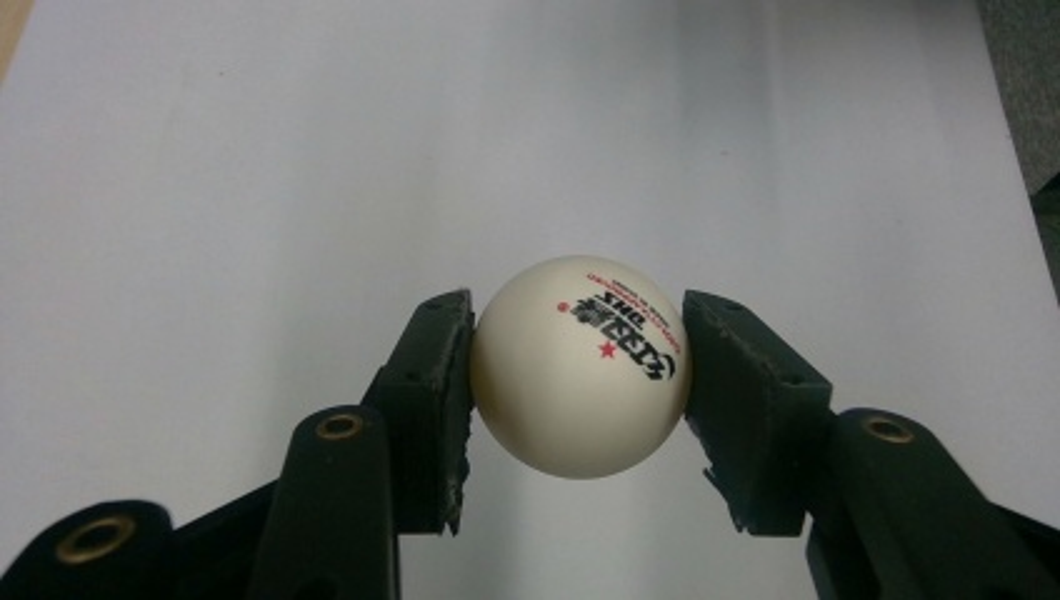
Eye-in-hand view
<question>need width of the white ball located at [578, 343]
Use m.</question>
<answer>0.032 m</answer>
